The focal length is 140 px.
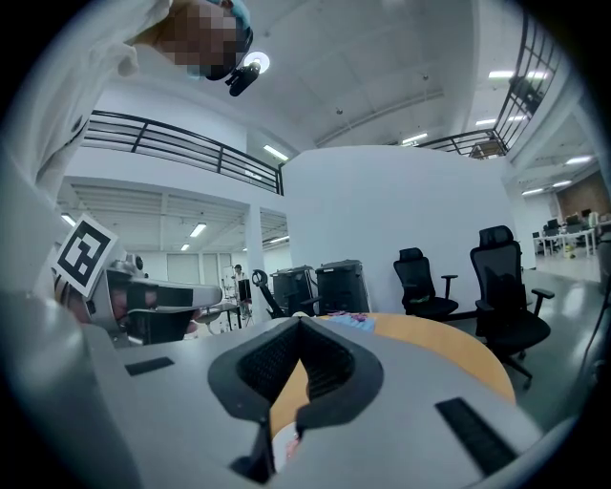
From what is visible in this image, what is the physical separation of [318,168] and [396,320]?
2.83m

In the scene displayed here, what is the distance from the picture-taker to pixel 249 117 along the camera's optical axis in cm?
280.0

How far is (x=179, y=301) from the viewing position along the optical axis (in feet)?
0.33

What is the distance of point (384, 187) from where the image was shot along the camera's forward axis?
191.2 centimetres

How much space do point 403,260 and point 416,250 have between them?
22.3 cm

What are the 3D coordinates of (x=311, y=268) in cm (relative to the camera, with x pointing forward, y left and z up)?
(237.4, -15.9, -36.8)

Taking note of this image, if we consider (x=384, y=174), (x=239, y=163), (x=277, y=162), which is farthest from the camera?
(x=277, y=162)

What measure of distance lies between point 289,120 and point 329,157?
2838 mm

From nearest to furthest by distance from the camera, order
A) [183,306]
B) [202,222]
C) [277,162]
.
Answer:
[183,306], [202,222], [277,162]

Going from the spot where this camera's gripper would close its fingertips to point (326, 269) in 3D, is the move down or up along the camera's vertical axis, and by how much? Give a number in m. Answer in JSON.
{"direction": "down", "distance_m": 0.226}

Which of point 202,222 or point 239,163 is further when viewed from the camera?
point 202,222

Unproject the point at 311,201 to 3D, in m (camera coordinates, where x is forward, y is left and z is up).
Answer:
(2.731, -0.186, 0.872)

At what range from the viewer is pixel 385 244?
6.244ft

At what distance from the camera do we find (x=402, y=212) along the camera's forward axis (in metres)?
1.76

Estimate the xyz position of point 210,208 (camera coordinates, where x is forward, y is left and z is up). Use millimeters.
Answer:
(2544, 1824, 760)

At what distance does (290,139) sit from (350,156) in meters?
2.58

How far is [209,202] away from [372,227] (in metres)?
2.85

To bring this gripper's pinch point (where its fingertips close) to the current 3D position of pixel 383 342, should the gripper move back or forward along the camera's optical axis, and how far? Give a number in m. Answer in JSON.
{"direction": "back", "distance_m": 0.041}

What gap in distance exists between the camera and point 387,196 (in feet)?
6.20

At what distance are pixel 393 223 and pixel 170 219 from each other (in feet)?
13.57

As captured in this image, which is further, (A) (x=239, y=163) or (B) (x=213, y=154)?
(A) (x=239, y=163)

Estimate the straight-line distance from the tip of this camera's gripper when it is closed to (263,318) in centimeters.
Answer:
253.2

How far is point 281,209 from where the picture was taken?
10.139ft

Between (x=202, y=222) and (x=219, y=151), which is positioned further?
(x=202, y=222)

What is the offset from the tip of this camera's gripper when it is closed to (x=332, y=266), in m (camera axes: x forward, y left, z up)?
(1.588, -0.373, -0.189)

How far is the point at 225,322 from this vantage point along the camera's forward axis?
85.13 inches

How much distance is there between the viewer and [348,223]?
226.1cm
